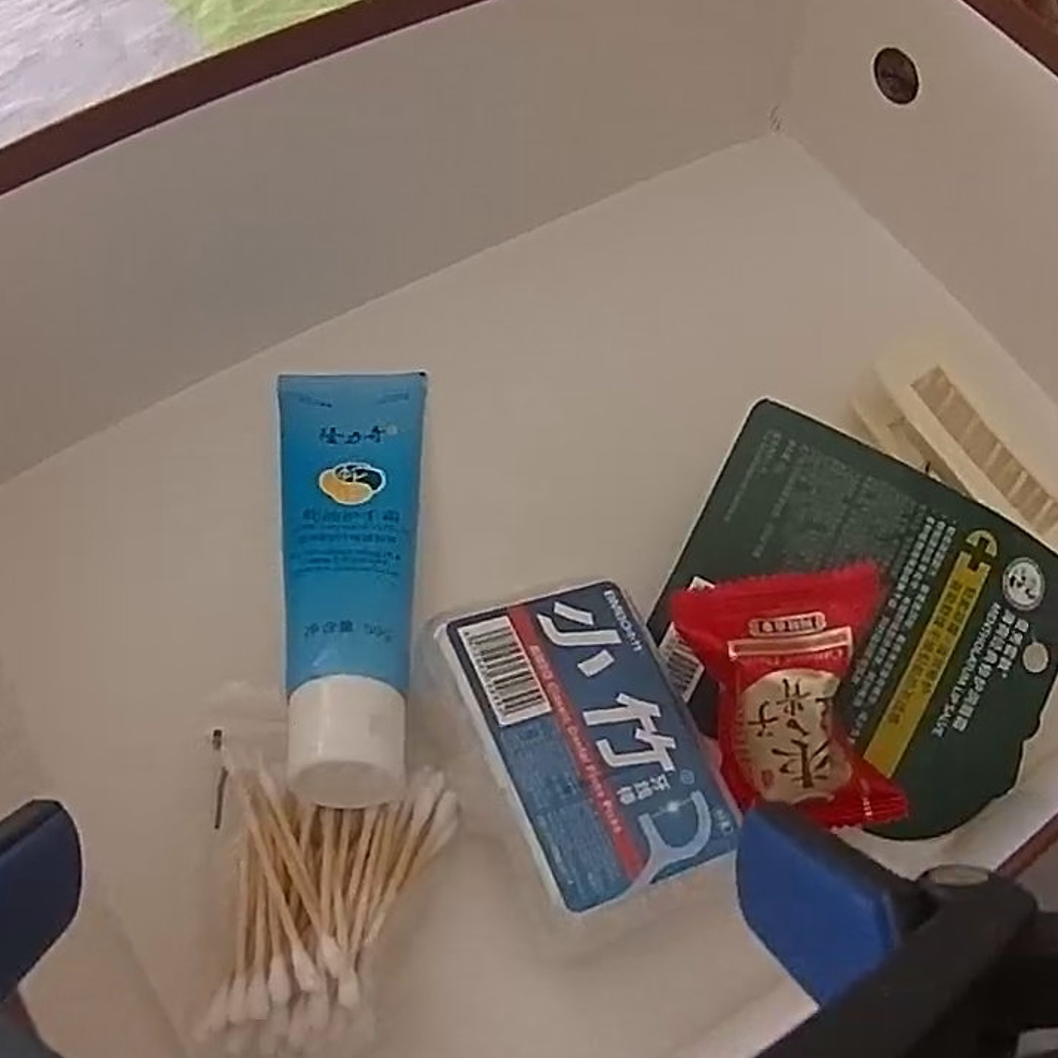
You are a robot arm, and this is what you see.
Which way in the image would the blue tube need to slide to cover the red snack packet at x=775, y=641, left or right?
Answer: Right
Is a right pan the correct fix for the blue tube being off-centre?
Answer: No
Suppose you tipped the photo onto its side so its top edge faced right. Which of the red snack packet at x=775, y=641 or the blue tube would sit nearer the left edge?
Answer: The red snack packet
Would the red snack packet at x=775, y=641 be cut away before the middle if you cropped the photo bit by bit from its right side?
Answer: Yes
